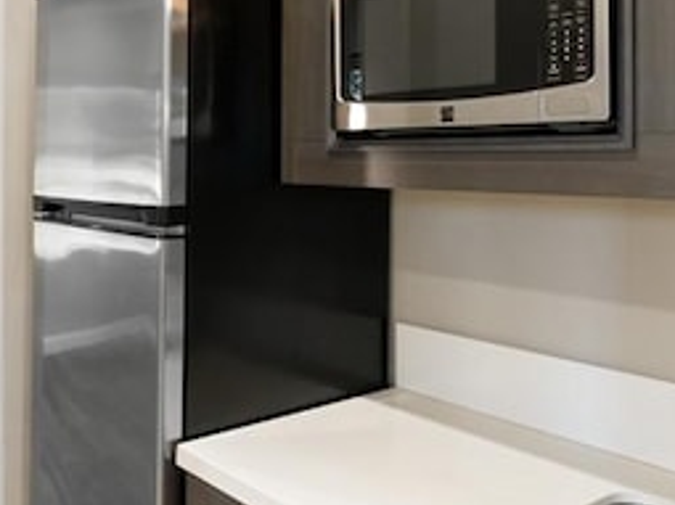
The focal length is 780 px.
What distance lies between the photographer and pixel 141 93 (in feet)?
4.82

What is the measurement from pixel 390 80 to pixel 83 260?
75 cm

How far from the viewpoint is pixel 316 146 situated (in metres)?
1.54

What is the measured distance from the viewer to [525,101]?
121 centimetres

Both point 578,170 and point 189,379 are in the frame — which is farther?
point 189,379

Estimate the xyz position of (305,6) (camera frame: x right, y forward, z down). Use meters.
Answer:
(-0.07, 1.52, -0.49)

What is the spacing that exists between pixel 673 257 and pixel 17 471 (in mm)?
1552

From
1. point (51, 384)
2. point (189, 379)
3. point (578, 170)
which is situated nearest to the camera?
point (578, 170)

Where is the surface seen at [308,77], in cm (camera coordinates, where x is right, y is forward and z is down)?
(-6, 154, -35)

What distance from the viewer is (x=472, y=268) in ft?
5.80

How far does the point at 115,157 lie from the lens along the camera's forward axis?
1.53m

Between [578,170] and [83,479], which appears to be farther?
[83,479]

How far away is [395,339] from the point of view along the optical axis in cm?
191

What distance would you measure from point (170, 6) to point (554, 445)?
1103mm

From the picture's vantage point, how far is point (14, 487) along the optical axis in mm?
1936

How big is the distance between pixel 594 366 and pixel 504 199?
1.18 feet

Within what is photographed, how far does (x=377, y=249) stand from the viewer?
6.14ft

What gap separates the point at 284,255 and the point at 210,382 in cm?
30

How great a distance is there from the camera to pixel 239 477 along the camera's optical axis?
1.36 metres

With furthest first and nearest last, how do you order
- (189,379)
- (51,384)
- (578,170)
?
1. (51,384)
2. (189,379)
3. (578,170)

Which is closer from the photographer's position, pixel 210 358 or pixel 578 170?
pixel 578 170

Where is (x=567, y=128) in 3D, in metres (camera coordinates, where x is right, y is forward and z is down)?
(0.32, 1.18, -0.18)

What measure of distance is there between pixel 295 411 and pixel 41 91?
0.93 metres
